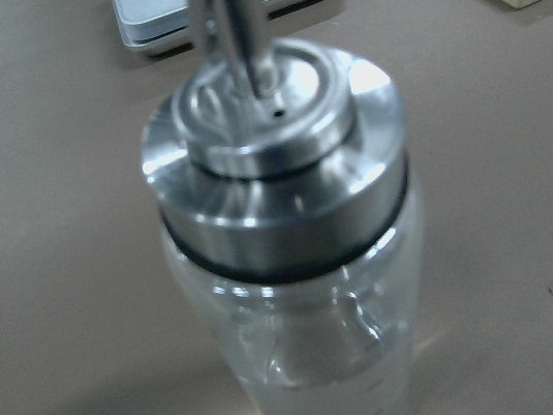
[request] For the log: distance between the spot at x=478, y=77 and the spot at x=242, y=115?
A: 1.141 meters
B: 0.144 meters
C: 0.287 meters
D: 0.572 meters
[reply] C
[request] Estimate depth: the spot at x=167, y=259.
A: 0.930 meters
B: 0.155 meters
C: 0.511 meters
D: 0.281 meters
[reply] D
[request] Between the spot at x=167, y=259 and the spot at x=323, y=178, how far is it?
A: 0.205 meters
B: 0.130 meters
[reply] A
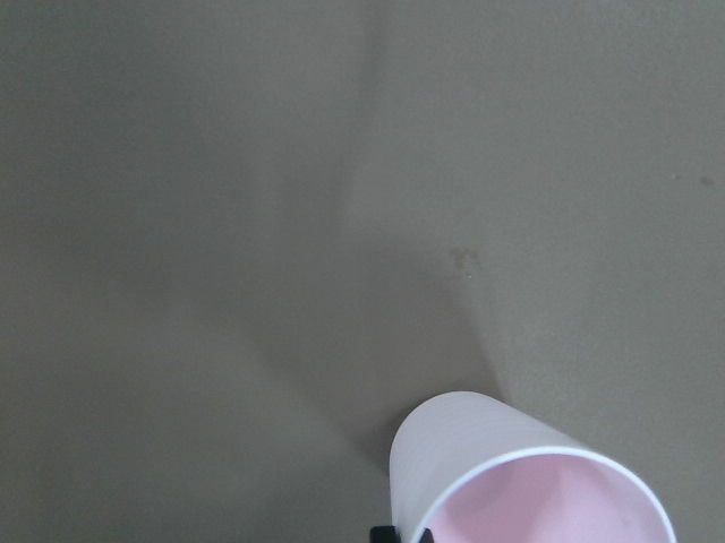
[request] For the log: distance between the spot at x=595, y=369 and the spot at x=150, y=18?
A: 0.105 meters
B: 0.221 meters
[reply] B
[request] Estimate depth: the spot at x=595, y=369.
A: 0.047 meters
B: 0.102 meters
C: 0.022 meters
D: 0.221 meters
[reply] D
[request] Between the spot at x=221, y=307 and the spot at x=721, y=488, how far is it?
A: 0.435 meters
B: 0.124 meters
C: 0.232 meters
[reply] C
